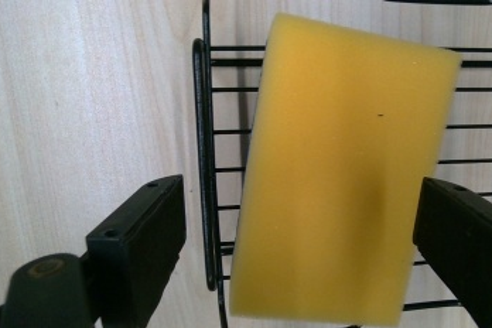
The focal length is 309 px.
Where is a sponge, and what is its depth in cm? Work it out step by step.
Location: (343, 168)
Edge pixels: (304, 320), (368, 33)
Apparent size = √((368 − 304)² + (320 − 33)²) = 294 px
True size ≈ 10.9 cm
Depth = focal length × true size ÷ apparent size = 309 × 10.9 ÷ 294 = 11.5 cm
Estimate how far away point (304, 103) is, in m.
0.105
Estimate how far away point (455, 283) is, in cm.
7.4
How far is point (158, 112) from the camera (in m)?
0.165
